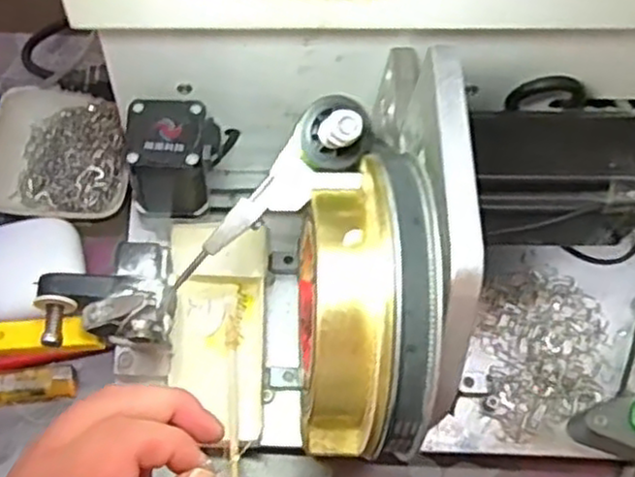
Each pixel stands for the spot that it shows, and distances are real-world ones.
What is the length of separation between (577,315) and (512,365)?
50mm

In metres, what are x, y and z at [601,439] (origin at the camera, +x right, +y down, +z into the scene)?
(0.144, 0.105, 0.404)

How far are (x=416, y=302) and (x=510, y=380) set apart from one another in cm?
20.3

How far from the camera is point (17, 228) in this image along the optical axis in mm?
442

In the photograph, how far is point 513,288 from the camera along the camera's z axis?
0.456 m

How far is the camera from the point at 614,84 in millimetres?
420

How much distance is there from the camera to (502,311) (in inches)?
17.66

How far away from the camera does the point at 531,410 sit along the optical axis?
1.403 ft

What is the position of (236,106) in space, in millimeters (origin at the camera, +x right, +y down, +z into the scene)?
(-47, -74, 418)

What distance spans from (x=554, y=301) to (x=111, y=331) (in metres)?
0.264

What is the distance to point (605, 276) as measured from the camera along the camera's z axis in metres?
0.467

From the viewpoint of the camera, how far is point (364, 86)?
39.9 cm

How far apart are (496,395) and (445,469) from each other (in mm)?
52

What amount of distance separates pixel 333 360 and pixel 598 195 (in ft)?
0.575

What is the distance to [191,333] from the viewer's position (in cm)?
42.7

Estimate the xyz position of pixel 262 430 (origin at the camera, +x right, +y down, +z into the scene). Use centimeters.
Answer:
(-3.1, 10.6, 39.9)

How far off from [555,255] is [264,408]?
19.8cm

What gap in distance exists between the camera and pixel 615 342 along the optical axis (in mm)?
449
